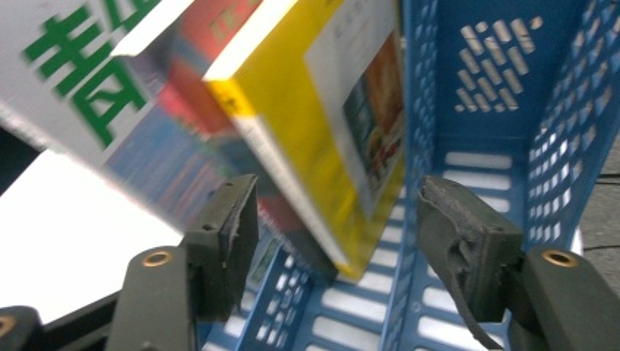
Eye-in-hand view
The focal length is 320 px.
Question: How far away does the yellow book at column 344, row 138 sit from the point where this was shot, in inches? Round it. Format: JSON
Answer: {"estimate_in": 8}

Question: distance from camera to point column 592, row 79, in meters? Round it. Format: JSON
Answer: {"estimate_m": 0.16}

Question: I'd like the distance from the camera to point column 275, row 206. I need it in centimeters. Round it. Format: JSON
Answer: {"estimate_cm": 18}

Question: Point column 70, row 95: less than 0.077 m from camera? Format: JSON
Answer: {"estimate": false}

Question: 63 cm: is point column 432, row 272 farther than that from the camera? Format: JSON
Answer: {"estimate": false}

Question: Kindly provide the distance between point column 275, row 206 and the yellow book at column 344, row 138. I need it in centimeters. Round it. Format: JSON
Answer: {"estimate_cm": 6}

